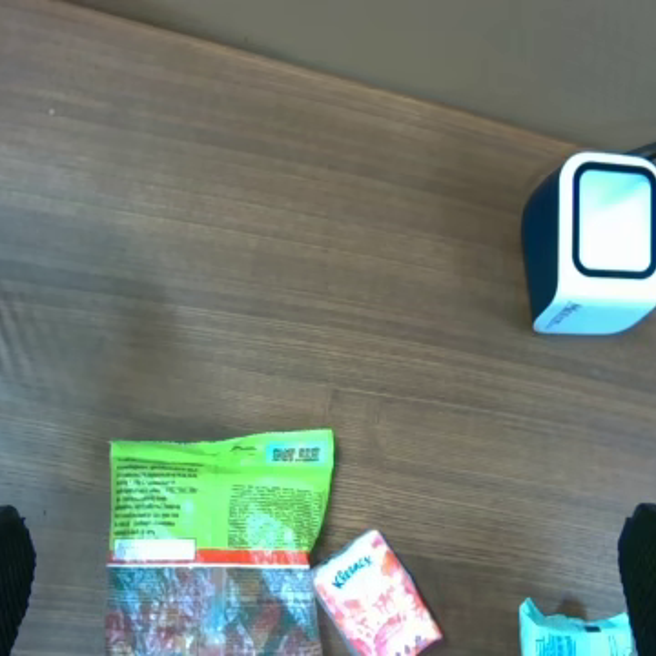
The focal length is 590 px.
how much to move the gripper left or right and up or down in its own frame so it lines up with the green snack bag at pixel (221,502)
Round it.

Aligning the claw with the green snack bag at pixel (221,502) in the end effector's frame takes 7 centimeters to the left and 18 centimeters down.

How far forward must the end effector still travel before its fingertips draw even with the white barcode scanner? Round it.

35 centimeters forward.

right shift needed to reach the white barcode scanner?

Yes.

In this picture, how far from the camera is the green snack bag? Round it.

Its depth is about 36 centimeters.

